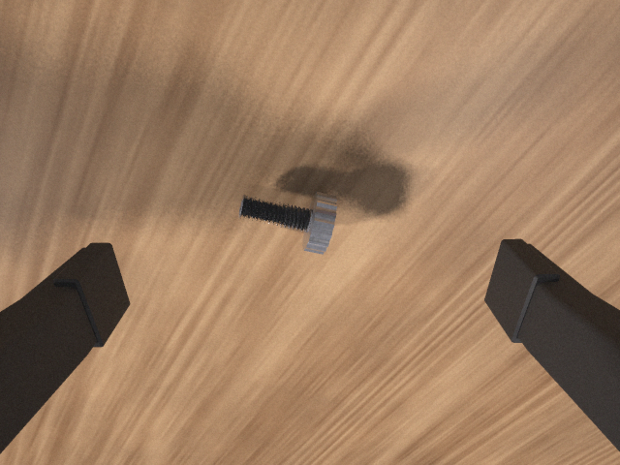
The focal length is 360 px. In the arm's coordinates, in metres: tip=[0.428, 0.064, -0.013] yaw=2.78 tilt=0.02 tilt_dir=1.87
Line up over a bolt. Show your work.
Bolt: pixel (298, 218)
Going straight down, the gripper lands at: (306, 223)
Error right in the picture ≈ -0.003 m
Error up in the picture ≈ 0.001 m
Picture right, in the arm's axes = (cos(yaw), sin(yaw)) = (cos(2.78), sin(2.78)) = (-0.935, 0.354)
Picture up, in the arm's axes = (-sin(yaw), cos(yaw)) = (-0.354, -0.935)
Move = error right · picture right + error up · picture up = -0.003 · (-0.935, 0.354) + 0.001 · (-0.354, -0.935) = (0.002, -0.002) m
Goal = tip + move = (0.428, 0.064) + (0.002, -0.002) = (0.430, 0.062) m
Distance to move = √(0.002² + (-0.002)²) = 0.003 m
Already lined up (within 0.02 m)? 0.003 < 0.02, so yes
